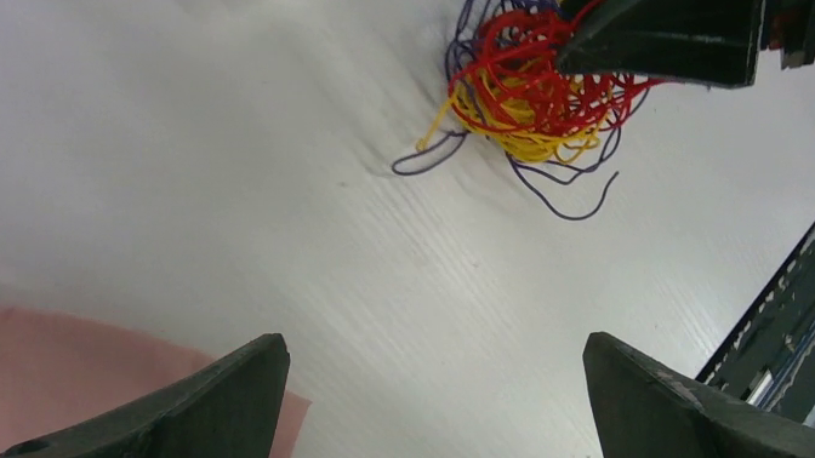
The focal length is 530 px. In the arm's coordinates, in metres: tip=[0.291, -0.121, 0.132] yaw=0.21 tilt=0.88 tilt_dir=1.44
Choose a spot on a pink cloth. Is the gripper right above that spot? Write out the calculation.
Pink cloth: pixel (27, 371)
Going straight down, the gripper lands at: (342, 296)
Gap right in the image ≈ -0.128 m
Gap up in the image ≈ -0.021 m
Image right, in the arm's axes = (cos(yaw), sin(yaw)) = (cos(0.21), sin(0.21)) = (0.978, 0.208)
Image up, in the arm's axes = (-sin(yaw), cos(yaw)) = (-0.208, 0.978)
Move = gap right × image right + gap up × image up = -0.128 × (0.978, 0.208) + (-0.021) × (-0.208, 0.978) = (-0.121, -0.047) m
New position = tip + move = (0.291, -0.121) + (-0.121, -0.047) = (0.170, -0.168) m
Distance to move = √((-0.121)² + (-0.047)²) = 0.130 m
Lined up (within 0.02 m)? 0.130 ≥ 0.02, so no
